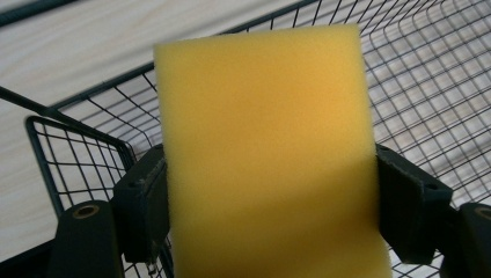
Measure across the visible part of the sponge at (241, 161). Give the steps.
True span ~ 6.7 cm
Opposite edges: (167, 169), (375, 149)
Span in the image = sqrt((375 - 167)**2 + (169 - 149)**2) = 209 px
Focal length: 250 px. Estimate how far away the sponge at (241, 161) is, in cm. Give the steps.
Distance from the camera = focal length * true span / span in the image = 250 * 6.7 / 209 = 8.0 cm
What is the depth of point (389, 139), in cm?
17.9
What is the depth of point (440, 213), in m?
0.066
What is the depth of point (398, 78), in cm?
18.8
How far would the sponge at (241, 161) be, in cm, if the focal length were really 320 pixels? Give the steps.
Distance from the camera = focal length * true span / span in the image = 320 * 6.7 / 209 = 10.3 cm
